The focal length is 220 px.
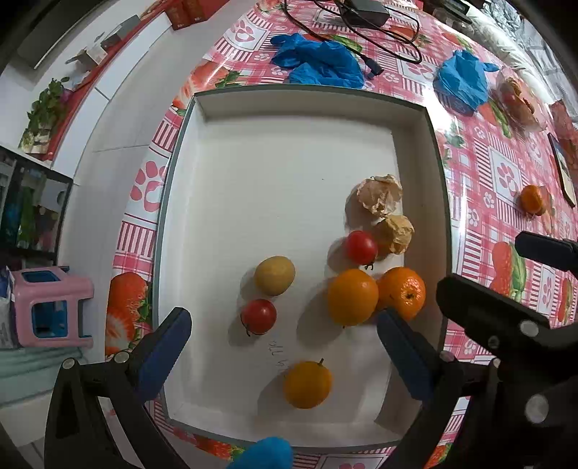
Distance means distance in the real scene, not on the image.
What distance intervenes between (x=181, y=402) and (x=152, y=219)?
17.1 cm

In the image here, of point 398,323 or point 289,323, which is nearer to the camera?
point 398,323

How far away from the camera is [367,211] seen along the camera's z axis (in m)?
0.17

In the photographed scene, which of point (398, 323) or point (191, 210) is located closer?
point (398, 323)

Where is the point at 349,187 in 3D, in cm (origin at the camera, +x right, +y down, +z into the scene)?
(5.2, -4.7, 16.9)

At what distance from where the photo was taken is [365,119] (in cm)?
17.4

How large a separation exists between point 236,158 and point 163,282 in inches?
4.65

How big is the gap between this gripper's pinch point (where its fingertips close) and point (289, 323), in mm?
37

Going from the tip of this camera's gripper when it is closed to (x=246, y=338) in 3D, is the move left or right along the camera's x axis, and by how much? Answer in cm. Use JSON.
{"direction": "left", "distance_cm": 2.9}

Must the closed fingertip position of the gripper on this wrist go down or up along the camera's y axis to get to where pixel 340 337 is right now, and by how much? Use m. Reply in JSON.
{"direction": "down", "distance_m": 0.034}

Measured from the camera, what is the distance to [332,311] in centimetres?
13.6

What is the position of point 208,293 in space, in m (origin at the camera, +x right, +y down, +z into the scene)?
(-0.060, 0.037, 0.168)

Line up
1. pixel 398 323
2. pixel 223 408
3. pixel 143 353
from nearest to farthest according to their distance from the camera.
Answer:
pixel 143 353 → pixel 398 323 → pixel 223 408

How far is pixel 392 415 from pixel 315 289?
0.475 feet

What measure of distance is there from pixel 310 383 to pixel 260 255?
99 millimetres

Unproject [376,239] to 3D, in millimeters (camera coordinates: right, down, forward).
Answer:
(67, -5, 151)

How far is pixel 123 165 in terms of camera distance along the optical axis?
33.55 inches

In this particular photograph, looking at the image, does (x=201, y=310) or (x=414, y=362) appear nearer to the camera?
(x=414, y=362)

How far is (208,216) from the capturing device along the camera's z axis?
17.6cm

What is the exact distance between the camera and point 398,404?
0.463 ft

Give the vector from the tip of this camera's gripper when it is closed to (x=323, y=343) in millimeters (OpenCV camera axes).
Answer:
(30, 39, 25)

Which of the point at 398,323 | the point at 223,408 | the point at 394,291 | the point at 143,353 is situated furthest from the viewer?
the point at 223,408

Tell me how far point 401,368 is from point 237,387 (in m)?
0.14

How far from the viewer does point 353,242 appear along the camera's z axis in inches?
5.73

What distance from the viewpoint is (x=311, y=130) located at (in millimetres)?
178

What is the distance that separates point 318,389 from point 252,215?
135mm

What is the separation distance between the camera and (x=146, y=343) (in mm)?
73
